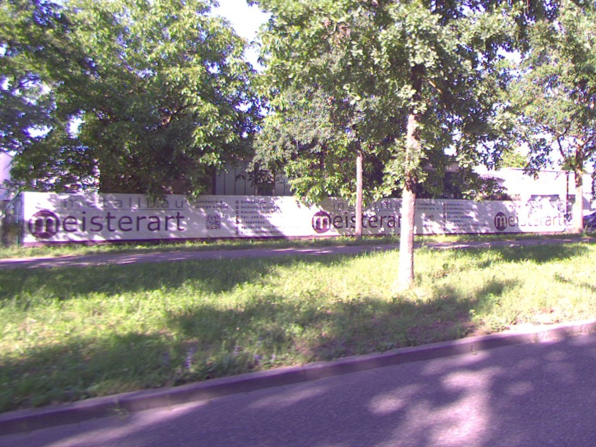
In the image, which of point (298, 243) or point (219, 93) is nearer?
point (298, 243)

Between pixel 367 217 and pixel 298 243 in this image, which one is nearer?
pixel 298 243

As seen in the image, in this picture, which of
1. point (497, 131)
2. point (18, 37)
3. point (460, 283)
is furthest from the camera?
point (18, 37)

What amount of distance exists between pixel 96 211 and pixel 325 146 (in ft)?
29.9

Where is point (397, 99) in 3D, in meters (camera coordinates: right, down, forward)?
(1.92, -2.30, 10.00)

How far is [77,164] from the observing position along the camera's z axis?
65.5 feet

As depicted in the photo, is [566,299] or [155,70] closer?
[566,299]

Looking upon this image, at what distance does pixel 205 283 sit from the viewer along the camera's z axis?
29.2ft

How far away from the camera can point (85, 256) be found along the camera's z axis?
12383 millimetres

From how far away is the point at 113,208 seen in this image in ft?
65.3

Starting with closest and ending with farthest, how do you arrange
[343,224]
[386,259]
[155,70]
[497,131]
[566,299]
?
[566,299] → [497,131] → [386,259] → [155,70] → [343,224]

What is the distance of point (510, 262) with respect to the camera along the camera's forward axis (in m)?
11.2

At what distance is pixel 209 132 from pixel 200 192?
2.19 m

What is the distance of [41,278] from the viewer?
30.8 feet

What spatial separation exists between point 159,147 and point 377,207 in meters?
9.38

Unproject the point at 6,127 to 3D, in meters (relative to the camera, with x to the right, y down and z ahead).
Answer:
(-8.48, -2.77, 17.08)

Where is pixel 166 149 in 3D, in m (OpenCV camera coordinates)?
(-4.58, -2.53, 19.78)

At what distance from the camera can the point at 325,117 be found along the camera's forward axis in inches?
771

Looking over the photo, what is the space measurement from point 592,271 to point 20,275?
10.3 meters

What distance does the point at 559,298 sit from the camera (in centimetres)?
713

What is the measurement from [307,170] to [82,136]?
8572mm

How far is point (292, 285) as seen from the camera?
874 cm

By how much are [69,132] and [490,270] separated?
50.4ft
